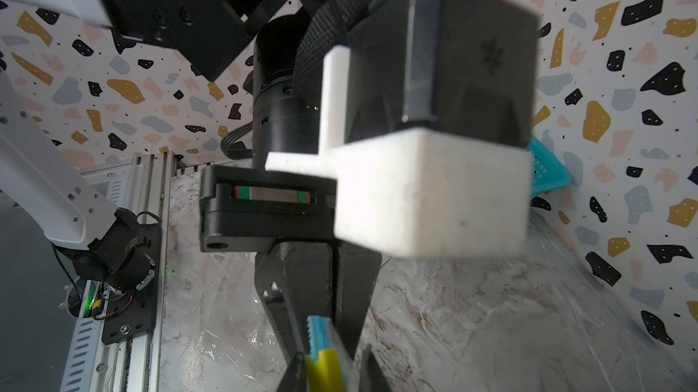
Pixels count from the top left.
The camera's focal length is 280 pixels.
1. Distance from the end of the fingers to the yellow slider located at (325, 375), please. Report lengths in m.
about 0.008 m
